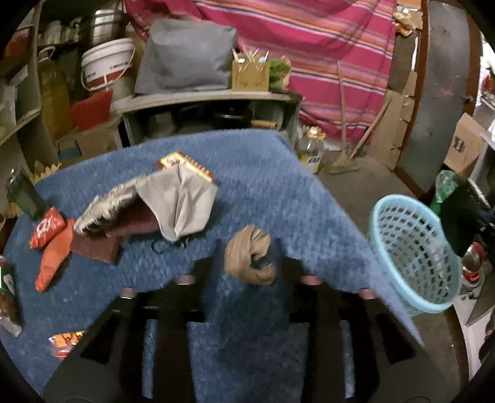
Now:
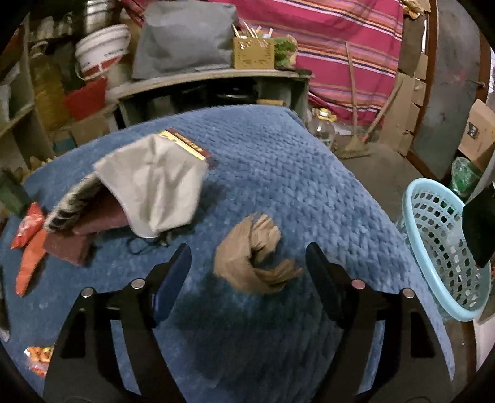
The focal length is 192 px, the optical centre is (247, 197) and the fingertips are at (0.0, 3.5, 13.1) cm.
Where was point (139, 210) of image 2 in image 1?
[167, 219]
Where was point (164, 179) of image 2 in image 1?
[187, 197]
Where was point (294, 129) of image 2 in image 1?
[282, 155]
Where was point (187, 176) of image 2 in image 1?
[203, 196]
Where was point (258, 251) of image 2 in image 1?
[255, 255]
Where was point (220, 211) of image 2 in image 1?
[225, 221]
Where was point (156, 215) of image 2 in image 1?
[180, 224]
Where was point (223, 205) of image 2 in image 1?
[227, 217]
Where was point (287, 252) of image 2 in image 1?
[274, 254]
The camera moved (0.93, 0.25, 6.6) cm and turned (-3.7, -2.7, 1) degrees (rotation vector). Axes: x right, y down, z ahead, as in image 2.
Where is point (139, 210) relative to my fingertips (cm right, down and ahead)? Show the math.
Same point in image 1: (167, 219)
Lens distortion: too large to triangulate
Depth ≈ 13.6 cm
Right of the camera ≈ -8.7 cm
Down from the camera ≈ 1.0 cm
Offset = (right, down, depth) - fingertips = (-8.7, 1.0, 13.6) - (0.0, 3.5, 13.1) = (-8.7, -2.5, 0.5) cm
Between the fingers? no
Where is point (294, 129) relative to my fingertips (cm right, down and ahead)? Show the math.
Same point in image 1: (282, 155)
Lens distortion: too large to triangulate
Depth ≈ 30.3 cm
Right of the camera ≈ 7.9 cm
Down from the camera ≈ -11.6 cm
Offset = (right, down, depth) - fingertips = (7.9, -11.6, 30.3) - (0.0, 3.5, 13.1) = (7.9, -15.1, 17.2) cm
Between the fingers? no
